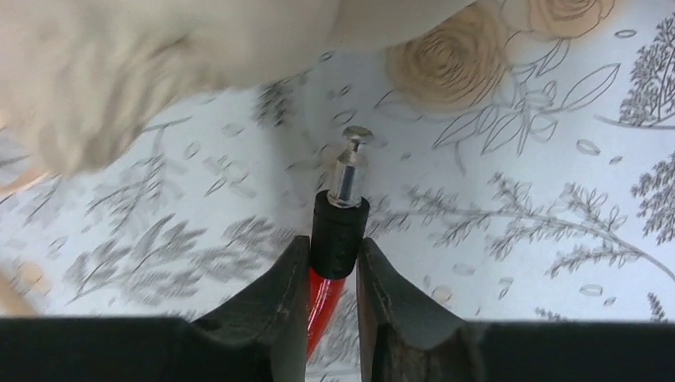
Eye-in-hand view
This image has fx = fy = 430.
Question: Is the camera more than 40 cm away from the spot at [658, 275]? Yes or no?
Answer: No

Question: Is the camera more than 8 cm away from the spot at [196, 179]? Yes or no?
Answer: Yes

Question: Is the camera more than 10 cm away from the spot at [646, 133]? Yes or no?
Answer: Yes

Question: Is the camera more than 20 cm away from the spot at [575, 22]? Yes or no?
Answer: No

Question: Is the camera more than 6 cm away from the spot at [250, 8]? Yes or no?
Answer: Yes

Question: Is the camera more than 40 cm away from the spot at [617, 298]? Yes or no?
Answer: No

